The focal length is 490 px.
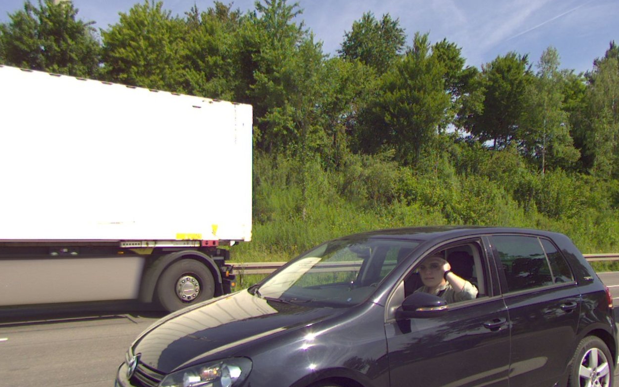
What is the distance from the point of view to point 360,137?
34667 millimetres

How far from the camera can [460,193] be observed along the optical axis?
2908 cm

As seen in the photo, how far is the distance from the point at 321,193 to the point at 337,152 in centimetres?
254

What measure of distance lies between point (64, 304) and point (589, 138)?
134ft

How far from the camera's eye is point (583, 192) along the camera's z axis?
117 feet

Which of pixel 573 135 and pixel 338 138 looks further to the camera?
pixel 573 135

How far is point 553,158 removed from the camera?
4394 cm

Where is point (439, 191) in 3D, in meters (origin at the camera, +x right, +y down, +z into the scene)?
(7.90, -0.13, 29.56)

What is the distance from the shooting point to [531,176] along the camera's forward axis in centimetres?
3956

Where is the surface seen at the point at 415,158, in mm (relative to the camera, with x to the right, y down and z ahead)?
(7072, -2208, 32737)

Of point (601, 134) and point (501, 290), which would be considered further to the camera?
point (601, 134)

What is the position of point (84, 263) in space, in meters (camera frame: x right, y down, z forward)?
(-3.93, 1.18, 8.33)

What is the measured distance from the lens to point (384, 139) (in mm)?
36835

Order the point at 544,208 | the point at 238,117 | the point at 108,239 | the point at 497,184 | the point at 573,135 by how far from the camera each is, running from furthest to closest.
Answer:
the point at 573,135 > the point at 497,184 > the point at 544,208 > the point at 238,117 > the point at 108,239

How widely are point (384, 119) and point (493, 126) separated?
18754mm

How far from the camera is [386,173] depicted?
2591 cm

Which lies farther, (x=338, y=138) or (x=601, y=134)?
(x=601, y=134)

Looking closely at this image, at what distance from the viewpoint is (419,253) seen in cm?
325

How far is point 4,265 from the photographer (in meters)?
7.63

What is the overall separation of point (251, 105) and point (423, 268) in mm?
6937

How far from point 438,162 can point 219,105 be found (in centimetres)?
2919

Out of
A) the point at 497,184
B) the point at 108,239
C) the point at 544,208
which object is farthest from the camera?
the point at 497,184

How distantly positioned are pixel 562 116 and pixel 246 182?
35.1m
